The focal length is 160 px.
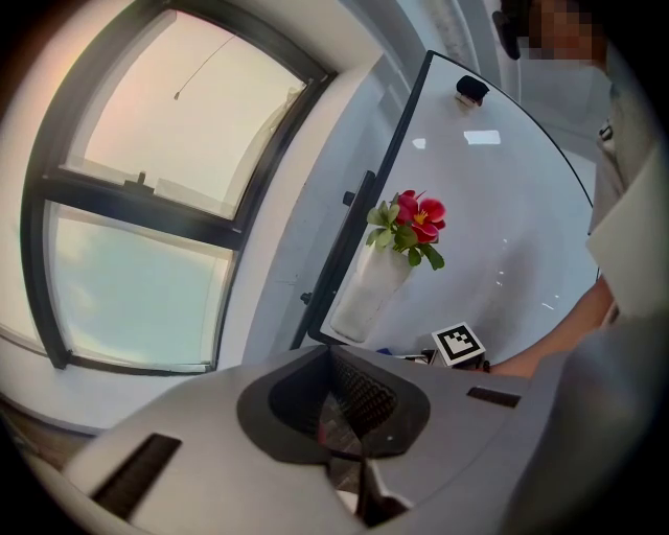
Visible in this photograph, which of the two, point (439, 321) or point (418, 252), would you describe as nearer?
point (418, 252)

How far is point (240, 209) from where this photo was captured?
515 mm

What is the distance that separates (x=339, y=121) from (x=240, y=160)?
39.2 cm

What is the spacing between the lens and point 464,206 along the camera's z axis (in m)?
0.245

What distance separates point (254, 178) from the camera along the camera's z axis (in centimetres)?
50.4

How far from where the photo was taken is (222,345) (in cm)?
57.7

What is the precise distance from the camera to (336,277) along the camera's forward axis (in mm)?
277

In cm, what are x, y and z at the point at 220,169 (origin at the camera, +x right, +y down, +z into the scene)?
(-41.7, -35.8, 44.7)

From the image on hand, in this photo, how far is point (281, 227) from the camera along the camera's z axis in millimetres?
384

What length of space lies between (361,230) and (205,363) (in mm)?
1026

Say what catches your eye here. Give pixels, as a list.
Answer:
- whiteboard [503, 209]

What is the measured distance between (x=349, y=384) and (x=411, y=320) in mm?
249

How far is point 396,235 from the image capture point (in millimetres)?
172

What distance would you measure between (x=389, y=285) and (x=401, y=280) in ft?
0.063

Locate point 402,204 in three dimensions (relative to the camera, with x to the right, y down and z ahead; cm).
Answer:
(7.9, -7.2, 16.5)

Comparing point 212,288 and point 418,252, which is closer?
point 418,252

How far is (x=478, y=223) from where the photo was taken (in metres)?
0.245

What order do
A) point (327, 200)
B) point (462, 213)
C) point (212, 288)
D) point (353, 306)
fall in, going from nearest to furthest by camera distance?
point (353, 306) → point (462, 213) → point (327, 200) → point (212, 288)
